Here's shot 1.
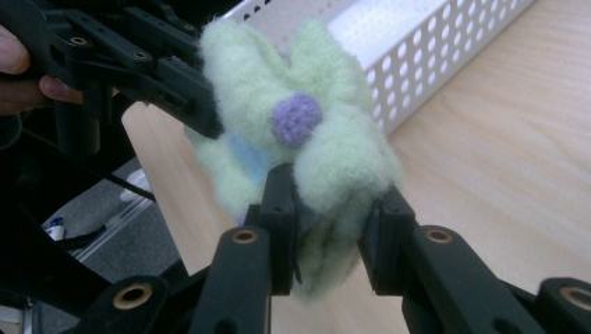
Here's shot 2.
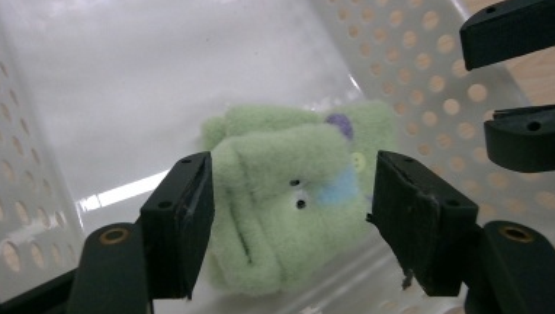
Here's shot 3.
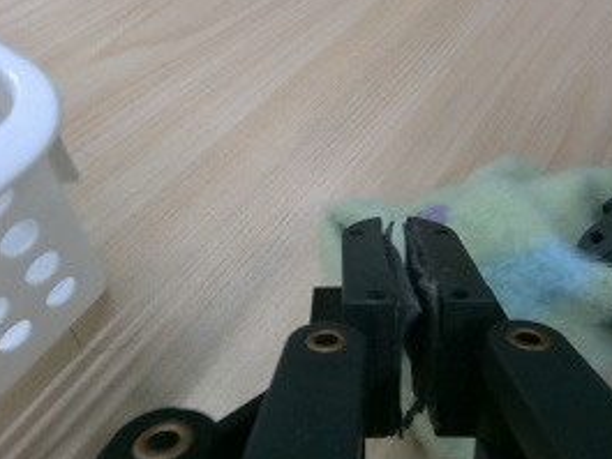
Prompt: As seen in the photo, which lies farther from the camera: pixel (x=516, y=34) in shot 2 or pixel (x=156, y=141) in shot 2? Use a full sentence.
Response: From the camera's viewpoint, the farther of pixel (x=516, y=34) in shot 2 and pixel (x=156, y=141) in shot 2 is pixel (x=156, y=141) in shot 2.

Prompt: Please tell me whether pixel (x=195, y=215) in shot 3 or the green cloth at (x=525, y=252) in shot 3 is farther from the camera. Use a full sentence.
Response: Between the green cloth at (x=525, y=252) in shot 3 and pixel (x=195, y=215) in shot 3, the one that lies farther from the camera is pixel (x=195, y=215) in shot 3.

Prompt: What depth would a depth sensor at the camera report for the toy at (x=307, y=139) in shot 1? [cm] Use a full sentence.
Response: The photo places the toy at (x=307, y=139) in shot 1 at a depth of 8.4 centimeters.

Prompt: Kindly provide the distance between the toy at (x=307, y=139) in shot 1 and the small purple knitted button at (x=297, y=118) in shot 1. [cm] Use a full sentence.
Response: The toy at (x=307, y=139) in shot 1 and the small purple knitted button at (x=297, y=118) in shot 1 sit about 0.6 centimeters from each other.

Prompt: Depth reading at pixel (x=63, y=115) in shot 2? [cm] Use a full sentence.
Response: The range from the camera to pixel (x=63, y=115) in shot 2 is 16.2 centimeters.

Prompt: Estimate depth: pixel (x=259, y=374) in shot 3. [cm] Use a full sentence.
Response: Seen from the camera, pixel (x=259, y=374) in shot 3 lies at a depth of 15.7 centimeters.

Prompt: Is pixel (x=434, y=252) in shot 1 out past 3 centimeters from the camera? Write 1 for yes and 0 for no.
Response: 1

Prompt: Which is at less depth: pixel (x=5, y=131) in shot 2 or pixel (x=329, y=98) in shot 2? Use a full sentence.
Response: Of pixel (x=5, y=131) in shot 2 and pixel (x=329, y=98) in shot 2, the one in front from the camera's view is pixel (x=5, y=131) in shot 2.

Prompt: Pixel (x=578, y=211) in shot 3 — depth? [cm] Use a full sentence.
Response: As far as I can tell, pixel (x=578, y=211) in shot 3 is 12.3 centimeters from the camera.

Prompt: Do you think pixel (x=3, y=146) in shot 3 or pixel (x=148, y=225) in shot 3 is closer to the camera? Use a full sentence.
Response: When pixel (x=3, y=146) in shot 3 and pixel (x=148, y=225) in shot 3 are compared by distance to the camera, the closer is pixel (x=3, y=146) in shot 3.

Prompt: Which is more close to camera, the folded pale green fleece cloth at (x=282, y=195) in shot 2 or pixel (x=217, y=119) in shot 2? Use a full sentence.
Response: Comparing how far the folded pale green fleece cloth at (x=282, y=195) in shot 2 and pixel (x=217, y=119) in shot 2 are from the camera, the nearer is the folded pale green fleece cloth at (x=282, y=195) in shot 2.

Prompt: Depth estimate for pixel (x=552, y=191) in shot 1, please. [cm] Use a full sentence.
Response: The camera sees pixel (x=552, y=191) in shot 1 at a depth of 17.9 centimeters.

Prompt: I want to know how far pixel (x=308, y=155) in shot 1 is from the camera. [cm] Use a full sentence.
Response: Seen from the camera, pixel (x=308, y=155) in shot 1 lies at a depth of 8.2 centimeters.

